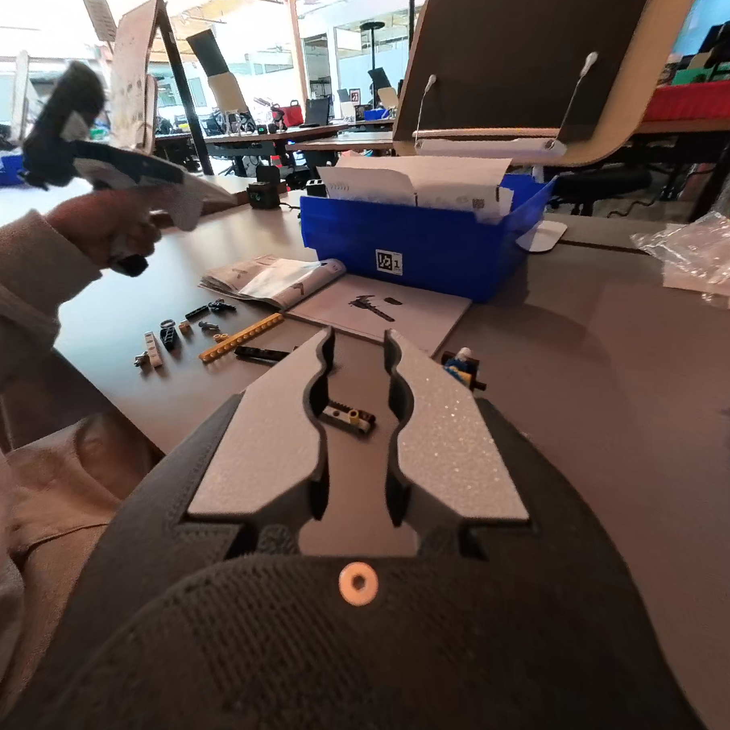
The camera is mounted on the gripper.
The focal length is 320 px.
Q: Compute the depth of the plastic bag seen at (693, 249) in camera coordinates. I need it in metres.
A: 0.421 m
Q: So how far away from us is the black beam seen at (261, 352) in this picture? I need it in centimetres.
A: 31.7 cm
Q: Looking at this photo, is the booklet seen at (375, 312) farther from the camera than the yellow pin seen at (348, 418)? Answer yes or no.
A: Yes
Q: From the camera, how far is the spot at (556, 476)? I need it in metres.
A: 0.072 m
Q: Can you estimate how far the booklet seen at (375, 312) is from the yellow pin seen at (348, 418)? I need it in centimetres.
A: 16.9 cm
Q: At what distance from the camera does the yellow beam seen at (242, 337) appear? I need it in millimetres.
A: 348 mm
